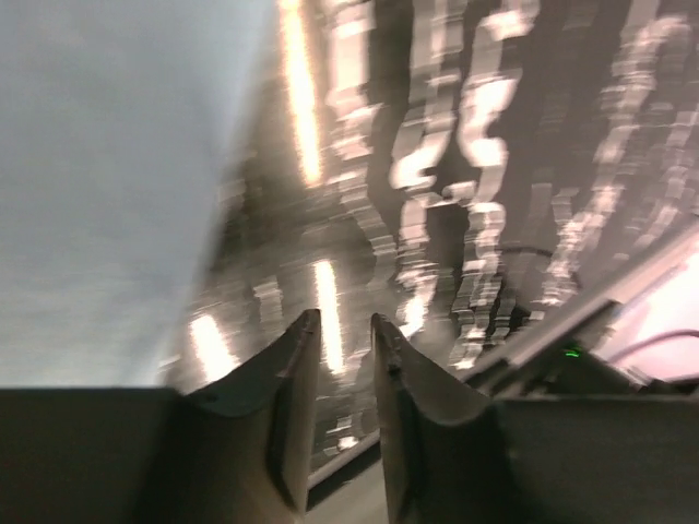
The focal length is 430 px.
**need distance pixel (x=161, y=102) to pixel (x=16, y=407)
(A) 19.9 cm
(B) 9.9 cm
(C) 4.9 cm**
B

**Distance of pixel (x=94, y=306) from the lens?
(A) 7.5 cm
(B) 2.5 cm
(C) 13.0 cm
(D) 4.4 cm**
C

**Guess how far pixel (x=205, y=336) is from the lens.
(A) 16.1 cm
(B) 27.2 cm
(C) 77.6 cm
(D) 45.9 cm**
A

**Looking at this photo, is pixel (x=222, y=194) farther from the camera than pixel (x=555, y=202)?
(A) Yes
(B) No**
B

